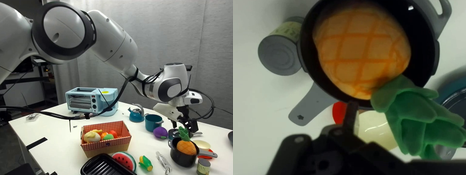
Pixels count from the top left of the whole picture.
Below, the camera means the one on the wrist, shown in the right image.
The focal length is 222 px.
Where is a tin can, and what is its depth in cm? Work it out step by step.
Location: (279, 53)
Edge pixels: (278, 74), (281, 24)
Span in the image = √((281 − 278)² + (74 − 24)²) = 50 px
Physical span ≈ 5.1 cm
Distance from the camera = focal length × physical span ÷ span in the image = 222 × 5.1 ÷ 50 = 22.6 cm
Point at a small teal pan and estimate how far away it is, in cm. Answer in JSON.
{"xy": [464, 85], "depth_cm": 26.6}
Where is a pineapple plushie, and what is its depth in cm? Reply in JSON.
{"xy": [361, 47], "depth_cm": 16.7}
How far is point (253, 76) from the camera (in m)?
0.301
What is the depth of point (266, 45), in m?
0.209
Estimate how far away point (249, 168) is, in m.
0.413
